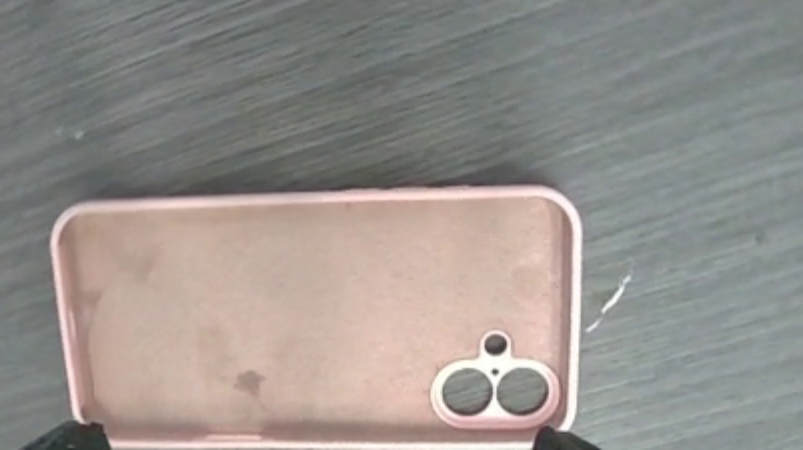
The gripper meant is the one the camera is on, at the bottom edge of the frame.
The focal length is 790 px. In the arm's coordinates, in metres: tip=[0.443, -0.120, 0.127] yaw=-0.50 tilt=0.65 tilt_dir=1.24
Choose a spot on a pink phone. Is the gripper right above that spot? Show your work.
Pink phone: at (359, 317)
Spot straight below the gripper: (364, 321)
Error right in the picture: about -0.002 m
Error up in the picture: about 0.001 m
Picture right, in the arm's axes = (cos(yaw), sin(yaw)) = (cos(-0.50), sin(-0.50)) = (0.878, -0.479)
Picture up, in the arm's axes = (-sin(yaw), cos(yaw)) = (0.479, 0.878)
Move = error right * picture right + error up * picture up = -0.002 * (0.878, -0.479) + 0.001 * (0.479, 0.878) = (-0.001, 0.002) m
Goal = tip + move = (0.443, -0.120) + (-0.001, 0.002) = (0.442, -0.118) m
Distance to move = sqrt((-0.001)^2 + 0.002^2) = 0.002 m
Lined up (within 0.02 m)? 0.002 < 0.02, so yes
